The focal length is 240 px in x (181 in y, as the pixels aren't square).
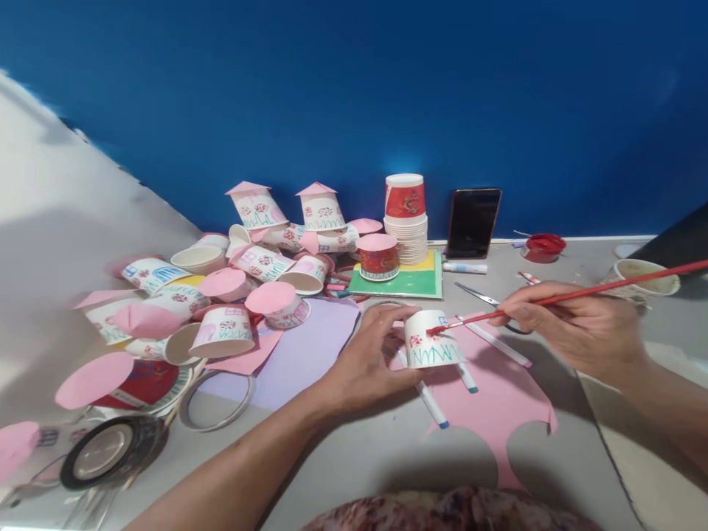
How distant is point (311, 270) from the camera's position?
0.38 m

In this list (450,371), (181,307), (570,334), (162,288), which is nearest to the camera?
(570,334)

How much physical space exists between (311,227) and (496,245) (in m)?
0.36

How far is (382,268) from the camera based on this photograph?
380 mm

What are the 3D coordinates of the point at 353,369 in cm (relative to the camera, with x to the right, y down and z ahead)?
(0.1, 13.1, 22.5)

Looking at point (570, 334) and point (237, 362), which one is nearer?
point (570, 334)

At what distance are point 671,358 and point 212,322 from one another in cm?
58.0

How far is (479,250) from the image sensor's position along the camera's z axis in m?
0.45

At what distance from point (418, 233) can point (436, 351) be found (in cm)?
24.3

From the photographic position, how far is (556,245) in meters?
0.37

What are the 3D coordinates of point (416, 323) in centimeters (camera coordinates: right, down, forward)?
(7.3, 8.9, 26.2)

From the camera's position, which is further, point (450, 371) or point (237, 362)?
point (237, 362)

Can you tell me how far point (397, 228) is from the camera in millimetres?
369

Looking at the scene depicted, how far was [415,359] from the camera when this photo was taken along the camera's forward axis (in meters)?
0.23

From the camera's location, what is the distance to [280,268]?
0.38 metres

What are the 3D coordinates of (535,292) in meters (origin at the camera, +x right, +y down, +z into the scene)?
(0.143, 0.028, 0.165)

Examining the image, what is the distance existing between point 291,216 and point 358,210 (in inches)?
4.59

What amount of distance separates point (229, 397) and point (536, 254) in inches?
21.32

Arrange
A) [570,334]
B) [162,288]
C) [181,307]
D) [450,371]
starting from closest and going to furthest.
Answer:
[570,334] → [450,371] → [181,307] → [162,288]

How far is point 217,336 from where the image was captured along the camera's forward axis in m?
0.32

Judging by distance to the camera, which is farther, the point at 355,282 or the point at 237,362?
the point at 355,282

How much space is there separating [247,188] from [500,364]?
1.556ft

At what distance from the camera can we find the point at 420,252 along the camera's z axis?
408 millimetres
